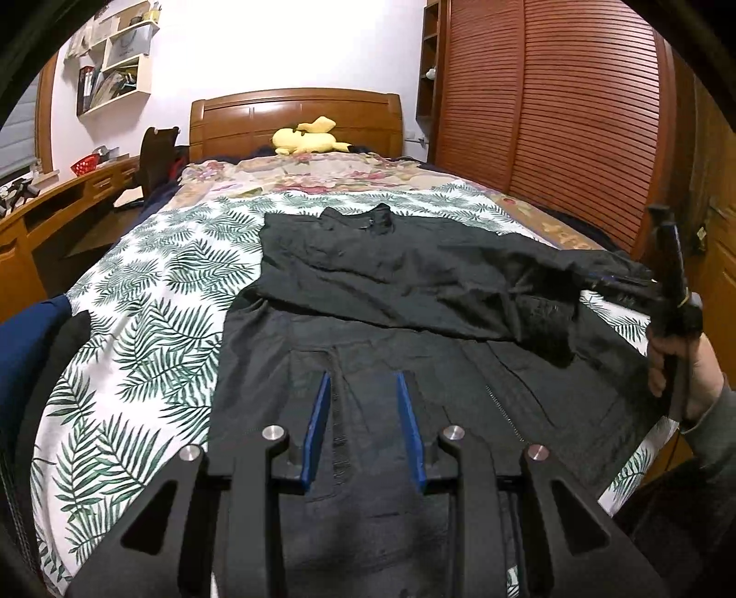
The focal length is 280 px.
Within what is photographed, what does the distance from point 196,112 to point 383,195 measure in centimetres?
150.5

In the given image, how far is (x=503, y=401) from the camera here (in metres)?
0.229

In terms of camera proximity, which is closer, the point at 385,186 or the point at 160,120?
the point at 385,186

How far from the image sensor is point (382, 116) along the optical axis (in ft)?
5.441

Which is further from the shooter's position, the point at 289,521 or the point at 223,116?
the point at 223,116

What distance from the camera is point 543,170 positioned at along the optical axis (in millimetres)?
865

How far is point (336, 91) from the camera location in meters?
1.497

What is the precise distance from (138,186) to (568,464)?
2.007m

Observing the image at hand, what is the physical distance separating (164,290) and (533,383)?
49.0 cm

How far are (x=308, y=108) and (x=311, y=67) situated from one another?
13.73 inches

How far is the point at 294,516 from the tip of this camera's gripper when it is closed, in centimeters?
10.3

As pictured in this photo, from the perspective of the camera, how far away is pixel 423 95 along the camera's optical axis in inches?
64.68

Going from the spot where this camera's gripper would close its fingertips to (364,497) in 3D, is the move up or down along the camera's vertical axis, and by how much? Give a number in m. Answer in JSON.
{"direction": "down", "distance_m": 0.086}

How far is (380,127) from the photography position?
5.528 ft

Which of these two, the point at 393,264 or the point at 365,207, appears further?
the point at 365,207

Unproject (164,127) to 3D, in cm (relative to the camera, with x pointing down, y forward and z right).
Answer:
(-121.1, 126.0, -136.6)

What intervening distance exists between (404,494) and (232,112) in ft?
6.601

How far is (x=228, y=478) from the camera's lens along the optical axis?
5.8 centimetres

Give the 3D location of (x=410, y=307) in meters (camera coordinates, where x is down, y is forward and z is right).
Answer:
(0.002, 0.341, 0.054)

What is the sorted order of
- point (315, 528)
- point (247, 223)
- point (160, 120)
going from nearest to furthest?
1. point (315, 528)
2. point (247, 223)
3. point (160, 120)

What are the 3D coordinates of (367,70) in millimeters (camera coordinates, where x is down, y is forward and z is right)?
(-1666, 1487, 16)

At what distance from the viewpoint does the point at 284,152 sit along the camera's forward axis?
1407 millimetres

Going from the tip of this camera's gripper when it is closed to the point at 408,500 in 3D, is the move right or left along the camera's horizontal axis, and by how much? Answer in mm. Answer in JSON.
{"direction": "right", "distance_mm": 28}

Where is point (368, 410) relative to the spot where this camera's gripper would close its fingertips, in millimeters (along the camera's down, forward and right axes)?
(51, 92, 2)

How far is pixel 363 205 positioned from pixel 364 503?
0.765m

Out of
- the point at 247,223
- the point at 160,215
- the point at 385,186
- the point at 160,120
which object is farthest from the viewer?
the point at 160,120

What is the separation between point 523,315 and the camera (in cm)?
30.5
